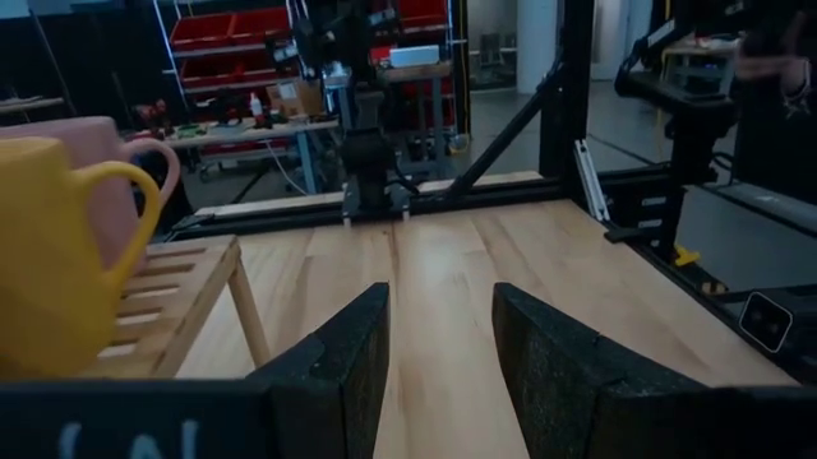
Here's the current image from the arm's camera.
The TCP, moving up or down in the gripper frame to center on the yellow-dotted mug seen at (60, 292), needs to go 2.9 cm down.
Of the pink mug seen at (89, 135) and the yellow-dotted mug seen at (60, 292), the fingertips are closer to the yellow-dotted mug.
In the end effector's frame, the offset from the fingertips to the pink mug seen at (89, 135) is 19.5 cm left, 2.8 cm up and 14.3 cm forward.
